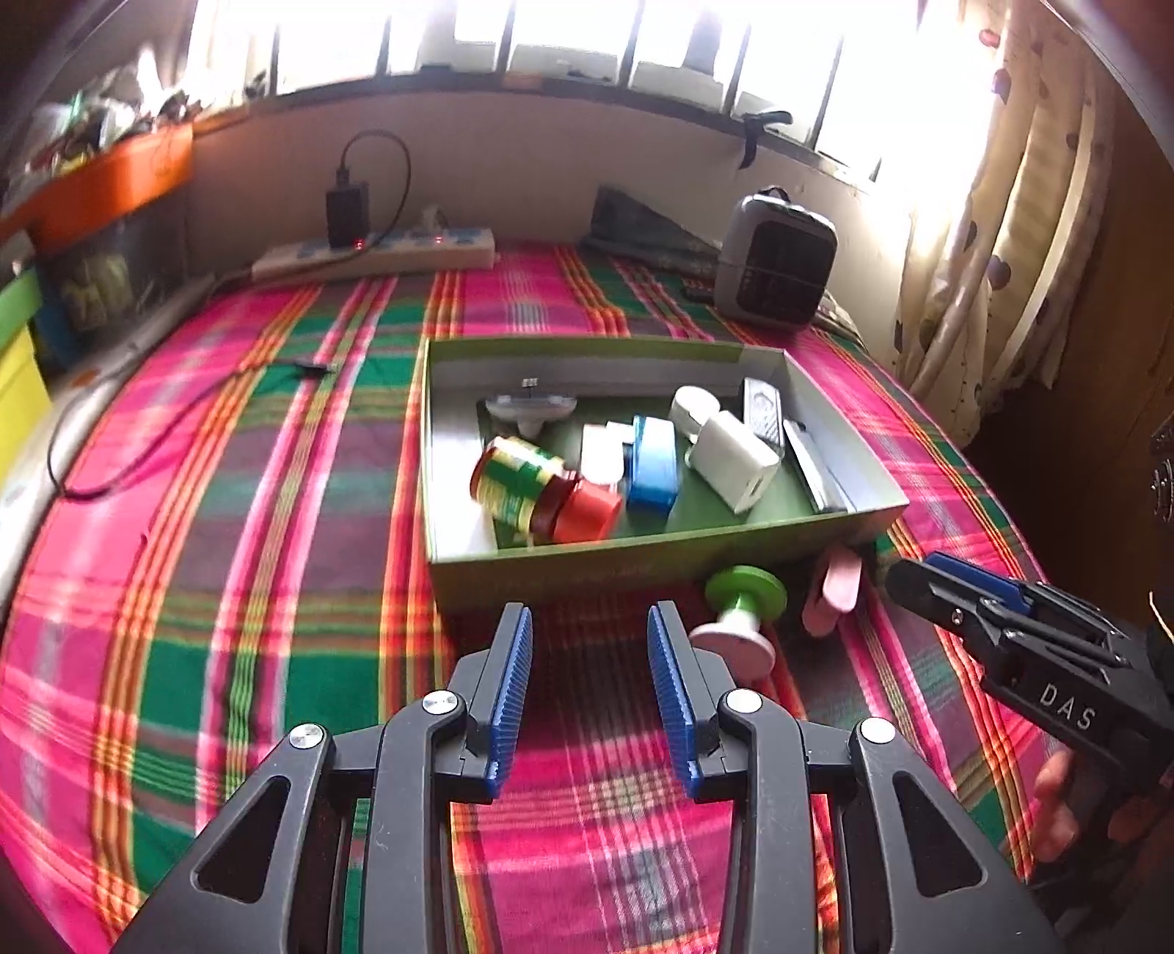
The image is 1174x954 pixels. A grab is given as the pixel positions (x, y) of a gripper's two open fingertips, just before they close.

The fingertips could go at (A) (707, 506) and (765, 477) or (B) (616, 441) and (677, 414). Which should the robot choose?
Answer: A

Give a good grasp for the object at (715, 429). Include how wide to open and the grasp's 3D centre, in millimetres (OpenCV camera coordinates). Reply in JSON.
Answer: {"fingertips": [[674, 482], [784, 490]], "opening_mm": 65, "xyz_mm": [75, -6, 222]}

